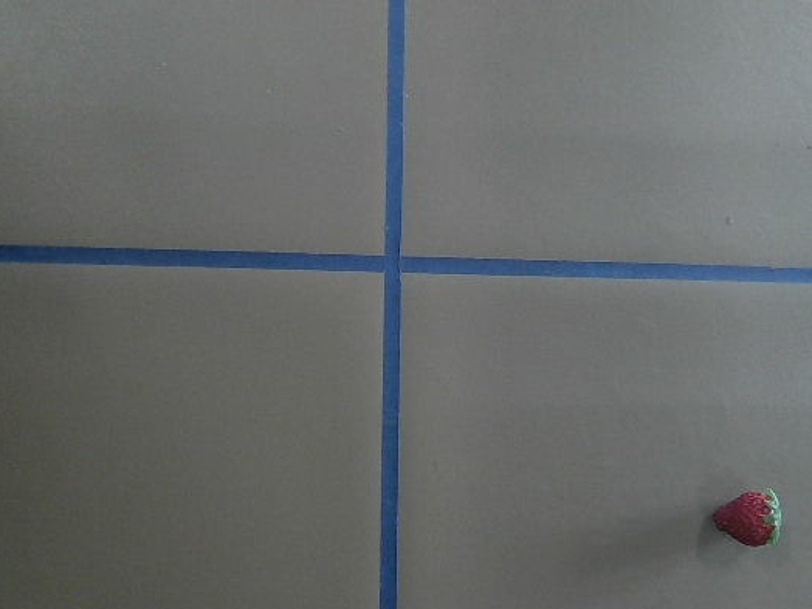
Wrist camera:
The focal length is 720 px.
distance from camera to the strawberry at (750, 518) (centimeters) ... 41
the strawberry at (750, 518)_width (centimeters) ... 4
